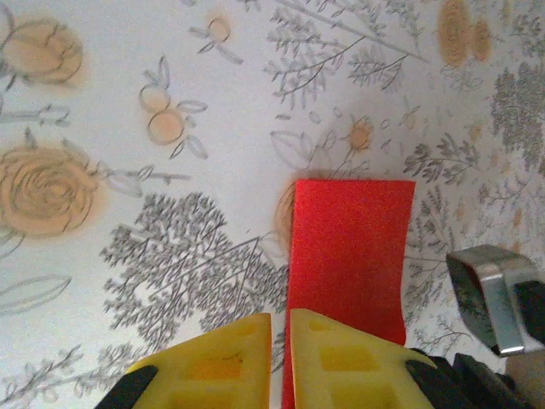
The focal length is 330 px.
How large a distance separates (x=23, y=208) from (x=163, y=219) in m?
0.041

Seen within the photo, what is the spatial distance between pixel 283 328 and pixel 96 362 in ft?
0.239

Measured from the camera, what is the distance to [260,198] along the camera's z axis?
0.472 feet

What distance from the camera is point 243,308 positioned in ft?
0.477

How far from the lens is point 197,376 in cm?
6.2

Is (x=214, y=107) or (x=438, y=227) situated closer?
(x=214, y=107)

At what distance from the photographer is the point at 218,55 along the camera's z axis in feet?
0.410

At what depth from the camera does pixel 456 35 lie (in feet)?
0.740

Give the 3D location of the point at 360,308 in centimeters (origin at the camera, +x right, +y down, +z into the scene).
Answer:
(5.0, 6.1, 19.3)

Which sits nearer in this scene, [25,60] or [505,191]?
[25,60]

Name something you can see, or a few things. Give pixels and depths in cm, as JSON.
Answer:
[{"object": "sheet", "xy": [349, 247], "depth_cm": 17.8}]

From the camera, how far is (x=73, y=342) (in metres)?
0.107

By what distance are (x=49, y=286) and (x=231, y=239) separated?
0.064 metres

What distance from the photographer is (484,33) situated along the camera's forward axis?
250mm

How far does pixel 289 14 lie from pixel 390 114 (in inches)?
3.29

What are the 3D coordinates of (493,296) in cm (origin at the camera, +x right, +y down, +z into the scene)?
(9.2, 3.9, 13.9)

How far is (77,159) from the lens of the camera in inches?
4.00

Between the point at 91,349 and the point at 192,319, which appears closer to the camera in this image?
the point at 91,349
